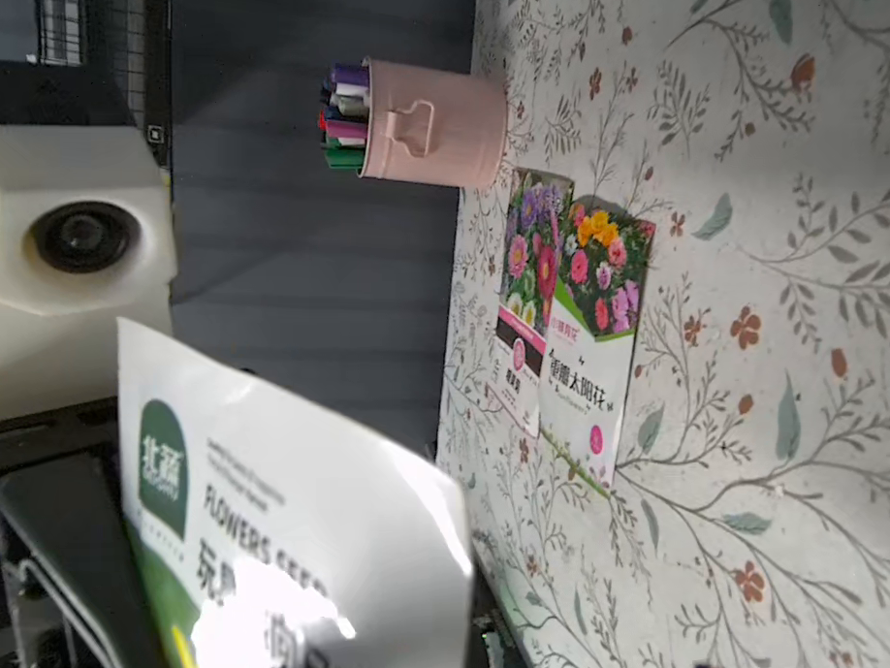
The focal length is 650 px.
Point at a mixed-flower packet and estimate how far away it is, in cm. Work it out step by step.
Pixel: (535, 238)
Endpoints: (510, 414), (543, 171)
Size in pixels = √((543 - 510)² + (414 - 171)²) = 245 px
Physical size ≈ 17.6 cm
Depth = focal length × physical size / size in pixels = 650 × 17.6 / 245 = 46.7 cm
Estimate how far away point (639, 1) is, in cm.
35.3
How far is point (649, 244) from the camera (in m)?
0.338
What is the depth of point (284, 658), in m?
0.093
